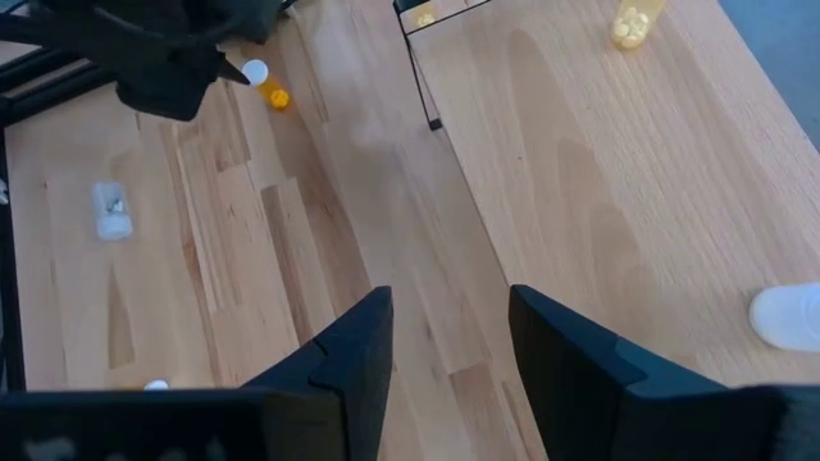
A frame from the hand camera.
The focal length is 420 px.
Q1. Sideways adjustment for the white bottle at pixel (784,311)? A rough figure will do.
A1. 17 centimeters to the right

Q2. Estimate the distance from the camera to the white bottle at pixel (784,311). A rough figure will do.
A2. 20 centimeters

Q3. Suppose you drive the end effector forward by 50 centimeters. Would you still come up short of the yellow-orange medicine bottle at pixel (254,69)? Write 1 for yes and 0 for no.
A3. 0

Q4. Does the yellow-orange medicine bottle at pixel (254,69) sit on the left-hand side of the gripper in this picture? Write 1 for yes and 0 for no.
A4. 1

Q5. In the gripper's frame of reference, is the white bottle at pixel (784,311) up or down from the jaws' axis, and how much? A rough figure will do.
A5. 5 centimeters down

